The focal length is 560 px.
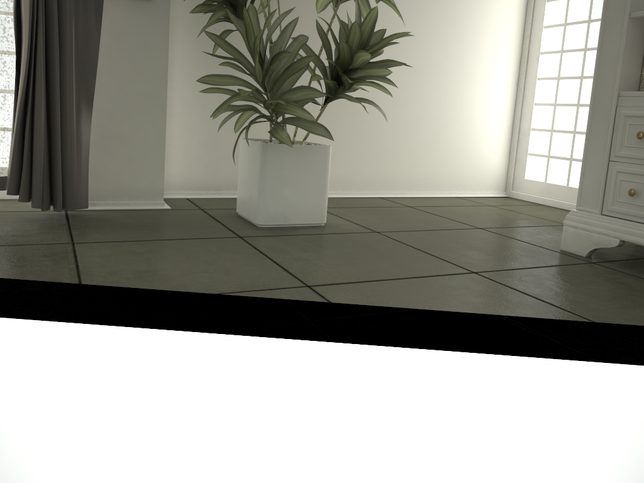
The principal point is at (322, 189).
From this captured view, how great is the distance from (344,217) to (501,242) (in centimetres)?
74

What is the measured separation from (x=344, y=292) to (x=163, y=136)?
1.39m

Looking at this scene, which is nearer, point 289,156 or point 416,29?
point 289,156

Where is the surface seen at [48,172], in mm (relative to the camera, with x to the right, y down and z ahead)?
(-1049, -65, 2127)

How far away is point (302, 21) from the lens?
3.09 meters

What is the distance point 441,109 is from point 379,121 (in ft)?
1.56

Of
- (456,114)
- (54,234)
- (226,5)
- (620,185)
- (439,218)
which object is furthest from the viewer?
(456,114)

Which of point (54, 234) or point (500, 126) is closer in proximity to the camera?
point (54, 234)

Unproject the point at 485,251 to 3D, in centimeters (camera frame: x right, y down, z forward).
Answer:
(64, 25, 218)

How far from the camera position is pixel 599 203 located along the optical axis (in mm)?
2180

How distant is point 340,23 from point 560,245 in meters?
1.34

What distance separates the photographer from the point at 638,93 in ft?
6.74

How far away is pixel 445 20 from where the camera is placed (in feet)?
11.5

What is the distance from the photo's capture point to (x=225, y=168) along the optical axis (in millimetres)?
3025

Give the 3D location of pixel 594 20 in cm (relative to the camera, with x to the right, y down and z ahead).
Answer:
(165, -102, 335)

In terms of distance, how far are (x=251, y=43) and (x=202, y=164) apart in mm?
1004

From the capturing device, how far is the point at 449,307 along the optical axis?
1489mm

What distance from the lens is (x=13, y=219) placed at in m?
2.15

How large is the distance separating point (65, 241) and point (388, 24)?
2257mm

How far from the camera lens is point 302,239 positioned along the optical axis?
7.11 ft

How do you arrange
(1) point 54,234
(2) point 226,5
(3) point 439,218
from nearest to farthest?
(1) point 54,234
(2) point 226,5
(3) point 439,218

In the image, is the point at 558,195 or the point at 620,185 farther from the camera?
the point at 558,195

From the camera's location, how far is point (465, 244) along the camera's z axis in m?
2.29
